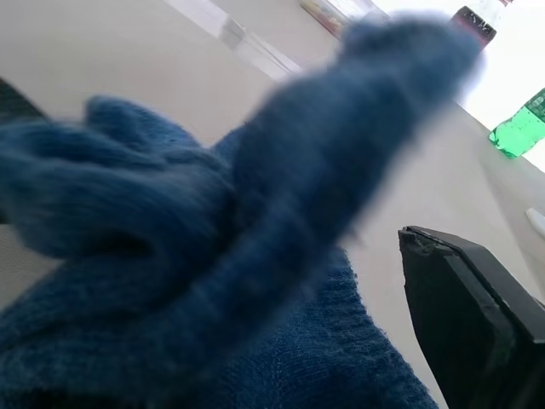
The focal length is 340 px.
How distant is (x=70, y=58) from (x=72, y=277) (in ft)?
0.354

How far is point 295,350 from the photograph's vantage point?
8.9 centimetres

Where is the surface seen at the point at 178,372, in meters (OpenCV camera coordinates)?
(-0.018, 0.034, 0.067)

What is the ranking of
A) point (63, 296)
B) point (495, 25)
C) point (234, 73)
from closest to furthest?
point (63, 296) < point (234, 73) < point (495, 25)

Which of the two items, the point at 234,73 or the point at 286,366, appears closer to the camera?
the point at 286,366

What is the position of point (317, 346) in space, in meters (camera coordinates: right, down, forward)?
(0.013, 0.038, 0.091)

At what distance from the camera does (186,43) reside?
19.6 cm

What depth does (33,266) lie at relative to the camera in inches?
2.88

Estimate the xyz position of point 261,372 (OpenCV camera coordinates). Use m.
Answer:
(-0.002, 0.042, 0.083)

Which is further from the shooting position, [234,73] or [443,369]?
[234,73]

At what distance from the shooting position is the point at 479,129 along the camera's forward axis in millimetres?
583

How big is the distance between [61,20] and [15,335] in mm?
142

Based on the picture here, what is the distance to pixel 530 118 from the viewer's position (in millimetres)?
511

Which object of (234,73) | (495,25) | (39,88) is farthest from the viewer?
(495,25)

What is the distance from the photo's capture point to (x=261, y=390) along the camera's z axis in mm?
81

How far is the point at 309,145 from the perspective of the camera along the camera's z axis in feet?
0.246

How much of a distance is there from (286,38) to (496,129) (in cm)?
44.4

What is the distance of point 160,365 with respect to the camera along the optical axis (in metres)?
0.065

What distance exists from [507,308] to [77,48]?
0.556 feet

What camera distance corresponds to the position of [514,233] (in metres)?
0.304

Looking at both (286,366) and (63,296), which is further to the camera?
(286,366)

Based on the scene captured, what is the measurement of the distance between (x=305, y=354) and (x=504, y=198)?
0.370 metres

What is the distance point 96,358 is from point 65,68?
0.115 m
